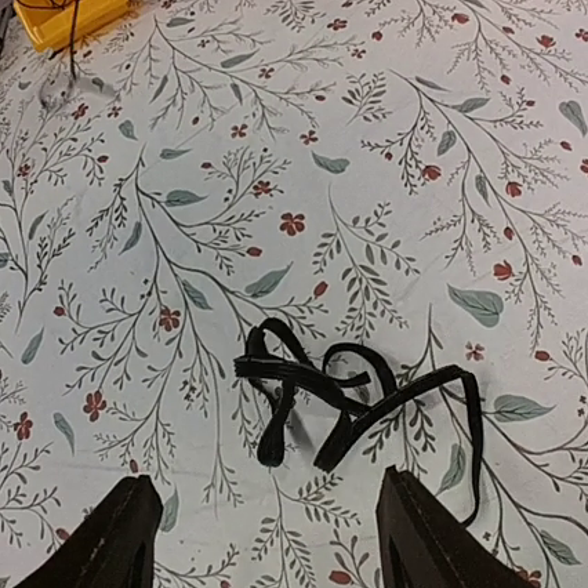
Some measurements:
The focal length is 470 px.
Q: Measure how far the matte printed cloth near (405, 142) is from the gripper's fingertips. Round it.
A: 0.25m
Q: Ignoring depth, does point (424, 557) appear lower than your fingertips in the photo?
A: yes
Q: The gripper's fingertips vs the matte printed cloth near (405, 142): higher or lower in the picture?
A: lower
